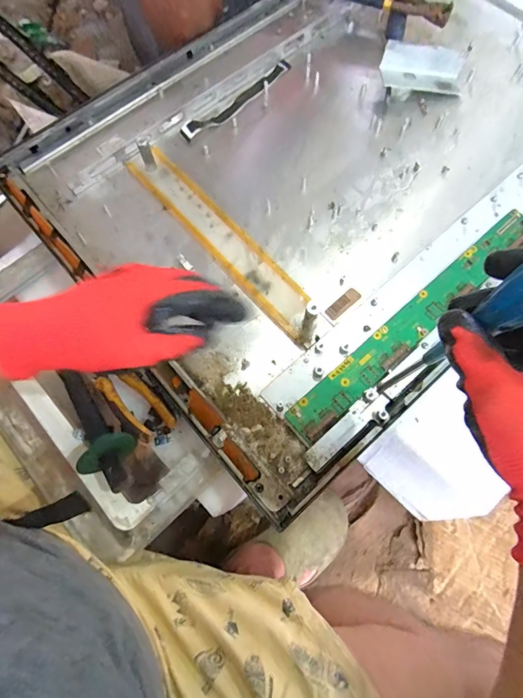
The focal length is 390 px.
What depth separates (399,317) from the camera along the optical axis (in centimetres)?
45.8

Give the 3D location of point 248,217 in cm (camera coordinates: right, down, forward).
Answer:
(-1.7, -17.5, 51.9)

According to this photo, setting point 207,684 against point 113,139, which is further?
point 113,139

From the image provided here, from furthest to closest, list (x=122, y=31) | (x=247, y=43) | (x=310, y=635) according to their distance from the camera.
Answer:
(x=122, y=31) → (x=247, y=43) → (x=310, y=635)

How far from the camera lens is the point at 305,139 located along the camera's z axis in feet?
1.848

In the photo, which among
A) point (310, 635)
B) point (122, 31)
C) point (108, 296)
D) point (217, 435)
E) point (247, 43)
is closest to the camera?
point (108, 296)

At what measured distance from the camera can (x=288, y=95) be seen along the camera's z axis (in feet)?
1.961

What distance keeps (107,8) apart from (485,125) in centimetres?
119.1

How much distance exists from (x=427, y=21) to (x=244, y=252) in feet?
1.595

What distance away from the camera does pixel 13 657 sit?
0.230 m

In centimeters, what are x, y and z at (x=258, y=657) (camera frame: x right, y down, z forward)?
(-0.2, 23.7, 29.9)

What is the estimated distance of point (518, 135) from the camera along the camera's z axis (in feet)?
1.812

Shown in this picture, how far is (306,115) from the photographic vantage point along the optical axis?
584mm

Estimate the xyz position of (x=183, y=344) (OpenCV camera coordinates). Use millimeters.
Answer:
(-62, -4, 307)

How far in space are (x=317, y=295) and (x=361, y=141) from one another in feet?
0.843

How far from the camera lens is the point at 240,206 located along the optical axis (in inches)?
20.67

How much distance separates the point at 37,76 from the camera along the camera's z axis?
90.1cm

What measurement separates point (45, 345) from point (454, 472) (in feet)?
1.385

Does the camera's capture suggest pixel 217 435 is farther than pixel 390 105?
No

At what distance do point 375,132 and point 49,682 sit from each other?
67.1 centimetres

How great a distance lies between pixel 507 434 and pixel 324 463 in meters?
0.231

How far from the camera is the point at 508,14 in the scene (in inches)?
24.80

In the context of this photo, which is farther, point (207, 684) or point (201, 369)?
point (201, 369)
